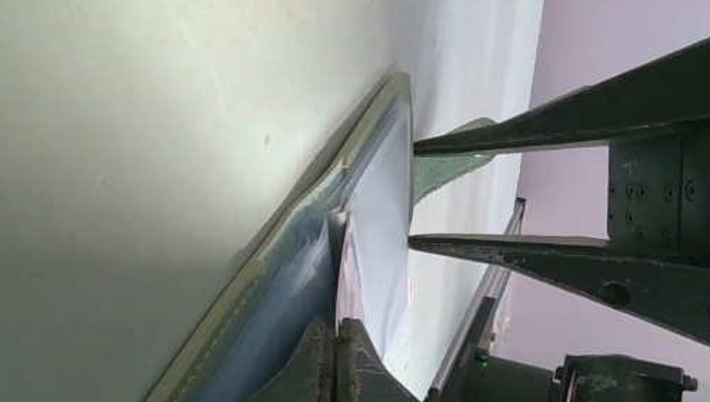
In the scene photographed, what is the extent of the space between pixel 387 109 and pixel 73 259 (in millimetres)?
127

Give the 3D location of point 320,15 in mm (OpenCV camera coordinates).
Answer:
(-8, -44, 151)

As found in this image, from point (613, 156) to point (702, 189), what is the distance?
0.173 feet

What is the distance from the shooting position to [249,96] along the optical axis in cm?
12.6

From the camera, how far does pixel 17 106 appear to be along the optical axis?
76 mm

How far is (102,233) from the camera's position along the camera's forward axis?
9.2 cm

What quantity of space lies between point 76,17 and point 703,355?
779mm

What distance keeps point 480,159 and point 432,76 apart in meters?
0.04

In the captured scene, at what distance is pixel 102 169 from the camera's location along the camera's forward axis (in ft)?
0.30

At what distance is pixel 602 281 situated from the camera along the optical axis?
18.8 cm

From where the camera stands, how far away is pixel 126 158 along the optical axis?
0.10 metres

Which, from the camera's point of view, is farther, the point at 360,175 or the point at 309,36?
the point at 360,175

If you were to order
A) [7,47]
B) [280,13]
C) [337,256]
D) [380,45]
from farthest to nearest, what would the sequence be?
[380,45], [337,256], [280,13], [7,47]

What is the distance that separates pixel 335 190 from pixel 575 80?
1.848ft

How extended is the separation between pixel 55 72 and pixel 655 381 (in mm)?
423

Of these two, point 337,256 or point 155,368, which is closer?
point 155,368

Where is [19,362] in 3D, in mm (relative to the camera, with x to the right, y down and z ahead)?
(-46, 22, 80)

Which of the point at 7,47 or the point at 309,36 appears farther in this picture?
the point at 309,36

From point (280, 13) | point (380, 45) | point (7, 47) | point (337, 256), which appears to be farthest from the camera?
point (380, 45)

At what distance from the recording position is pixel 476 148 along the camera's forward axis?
0.22 m

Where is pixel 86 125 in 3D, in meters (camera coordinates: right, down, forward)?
(-0.038, -0.011, 0.087)

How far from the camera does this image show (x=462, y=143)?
21.7cm

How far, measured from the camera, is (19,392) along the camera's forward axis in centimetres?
8.1
